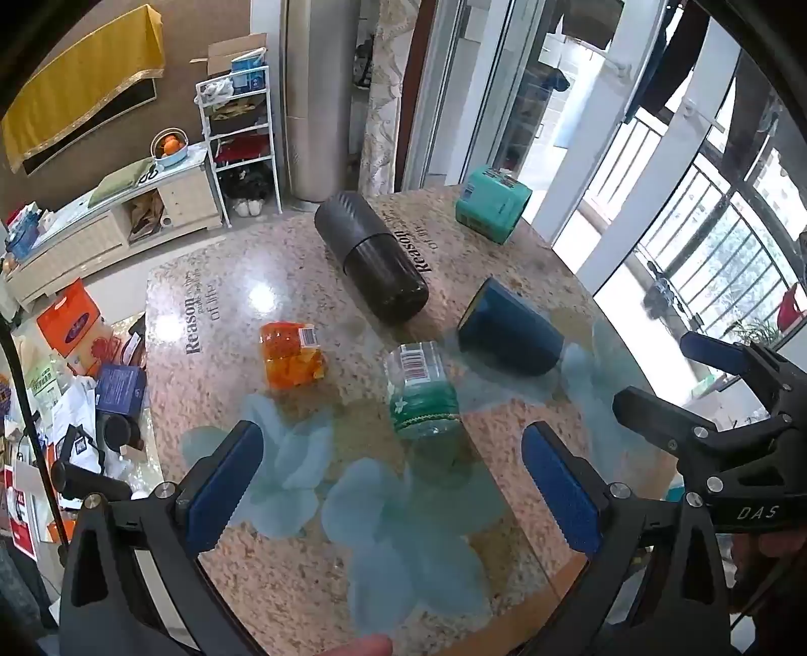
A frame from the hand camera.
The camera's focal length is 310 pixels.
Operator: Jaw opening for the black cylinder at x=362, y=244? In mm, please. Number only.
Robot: 69
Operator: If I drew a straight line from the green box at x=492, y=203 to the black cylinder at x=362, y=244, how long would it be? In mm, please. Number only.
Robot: 213
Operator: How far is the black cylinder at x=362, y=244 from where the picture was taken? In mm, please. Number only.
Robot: 334
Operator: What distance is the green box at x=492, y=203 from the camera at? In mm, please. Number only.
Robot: 409
